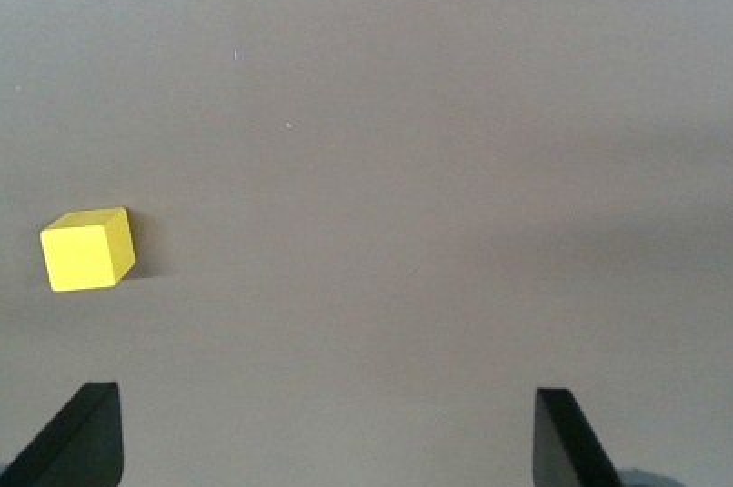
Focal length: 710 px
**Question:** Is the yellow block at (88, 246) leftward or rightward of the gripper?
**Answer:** left

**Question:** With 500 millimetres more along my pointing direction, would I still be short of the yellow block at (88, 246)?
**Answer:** no

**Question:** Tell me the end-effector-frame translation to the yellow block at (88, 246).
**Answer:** left by 202 millimetres, then down by 52 millimetres, then forward by 352 millimetres

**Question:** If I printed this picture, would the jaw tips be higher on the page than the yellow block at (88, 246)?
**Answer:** no

